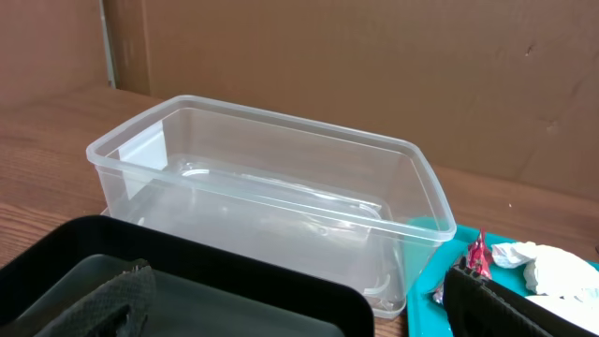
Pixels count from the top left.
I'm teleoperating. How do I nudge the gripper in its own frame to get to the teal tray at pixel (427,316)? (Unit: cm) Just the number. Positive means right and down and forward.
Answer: (12.0, 17.7, 12.4)
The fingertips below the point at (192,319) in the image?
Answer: no
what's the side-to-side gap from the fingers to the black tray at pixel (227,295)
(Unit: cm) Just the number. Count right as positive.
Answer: -6.3
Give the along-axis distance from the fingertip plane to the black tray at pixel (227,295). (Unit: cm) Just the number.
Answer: 12.0
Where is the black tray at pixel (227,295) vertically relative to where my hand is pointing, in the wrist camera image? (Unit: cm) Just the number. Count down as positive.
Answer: 14.4
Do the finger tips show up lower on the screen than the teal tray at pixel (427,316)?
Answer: no
